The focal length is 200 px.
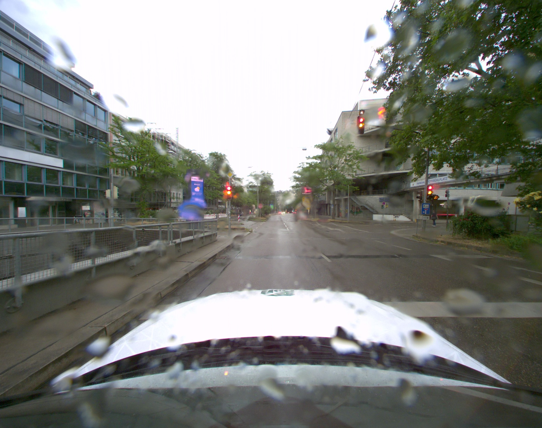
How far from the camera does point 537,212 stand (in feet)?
22.3

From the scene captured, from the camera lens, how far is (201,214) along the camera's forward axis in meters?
17.2

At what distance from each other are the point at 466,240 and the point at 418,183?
22.5 metres

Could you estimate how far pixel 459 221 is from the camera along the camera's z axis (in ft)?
33.7

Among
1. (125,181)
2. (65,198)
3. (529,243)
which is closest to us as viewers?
(529,243)

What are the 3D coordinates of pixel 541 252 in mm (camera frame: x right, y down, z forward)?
(8464, 1231, 6438)

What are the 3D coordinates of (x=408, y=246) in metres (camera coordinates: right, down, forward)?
(6.15, 1.52, 9.31)

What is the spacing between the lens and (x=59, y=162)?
2179cm

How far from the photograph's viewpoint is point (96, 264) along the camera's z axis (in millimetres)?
3547

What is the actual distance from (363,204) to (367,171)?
6.91 meters

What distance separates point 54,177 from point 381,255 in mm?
38155

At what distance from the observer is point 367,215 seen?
4125 cm

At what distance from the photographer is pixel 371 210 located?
40.3 m

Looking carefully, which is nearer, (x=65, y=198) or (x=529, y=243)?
(x=529, y=243)

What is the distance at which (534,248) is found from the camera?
660 centimetres

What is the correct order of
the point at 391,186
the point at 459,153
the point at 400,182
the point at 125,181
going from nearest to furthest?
the point at 459,153, the point at 125,181, the point at 400,182, the point at 391,186

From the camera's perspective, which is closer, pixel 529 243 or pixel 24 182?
pixel 529 243

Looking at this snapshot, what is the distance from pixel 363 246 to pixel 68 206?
3157cm

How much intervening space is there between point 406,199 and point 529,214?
107 ft

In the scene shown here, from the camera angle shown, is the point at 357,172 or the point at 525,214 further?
the point at 357,172

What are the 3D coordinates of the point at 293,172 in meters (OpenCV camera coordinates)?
(4.14, -8.80, 45.41)

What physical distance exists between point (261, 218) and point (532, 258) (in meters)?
39.2

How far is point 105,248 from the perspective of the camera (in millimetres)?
3733
